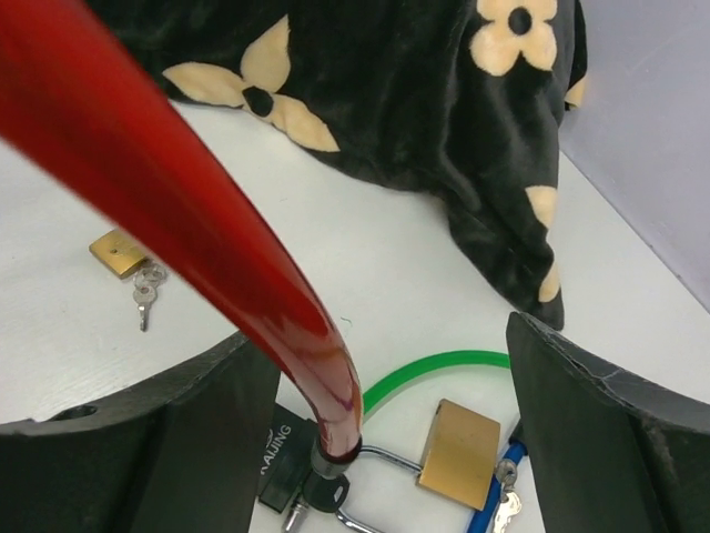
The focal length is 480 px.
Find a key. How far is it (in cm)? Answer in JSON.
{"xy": [145, 293], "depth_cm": 33.7}
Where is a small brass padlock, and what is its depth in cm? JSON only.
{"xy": [117, 250], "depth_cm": 33.5}
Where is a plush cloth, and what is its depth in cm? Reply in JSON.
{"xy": [421, 89], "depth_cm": 38.3}
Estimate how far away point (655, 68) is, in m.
0.537
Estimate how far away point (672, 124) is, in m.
0.548
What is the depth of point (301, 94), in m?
0.418
